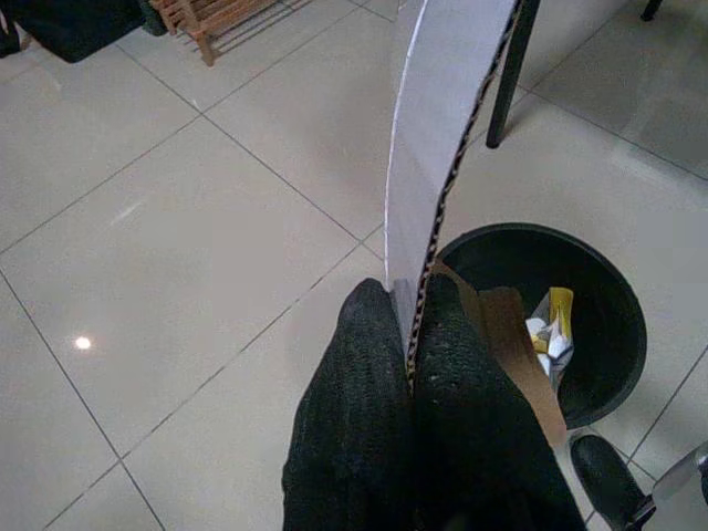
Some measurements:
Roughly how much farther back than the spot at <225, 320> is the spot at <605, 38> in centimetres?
25.6
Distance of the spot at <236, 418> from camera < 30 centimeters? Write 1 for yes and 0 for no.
0
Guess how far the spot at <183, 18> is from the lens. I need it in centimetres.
109.0
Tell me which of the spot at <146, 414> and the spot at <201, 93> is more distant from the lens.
spot at <201, 93>
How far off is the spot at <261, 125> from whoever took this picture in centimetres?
95.5
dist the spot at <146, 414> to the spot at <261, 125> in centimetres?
60.8
